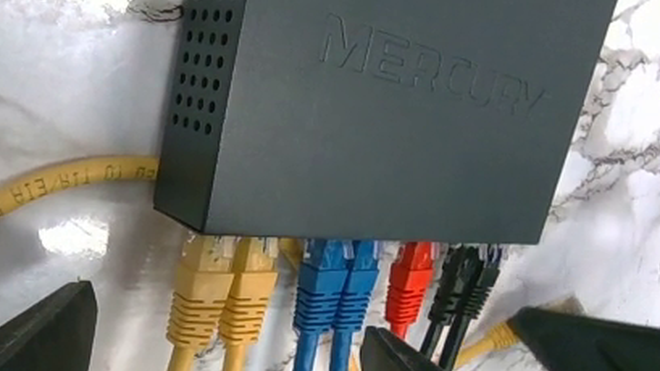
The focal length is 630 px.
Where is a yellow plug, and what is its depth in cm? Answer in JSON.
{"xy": [204, 275], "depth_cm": 16.1}
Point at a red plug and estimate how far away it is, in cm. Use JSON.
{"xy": [412, 271], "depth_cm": 21.5}
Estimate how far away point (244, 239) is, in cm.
16.5
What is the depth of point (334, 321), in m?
0.201
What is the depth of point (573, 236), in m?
0.327
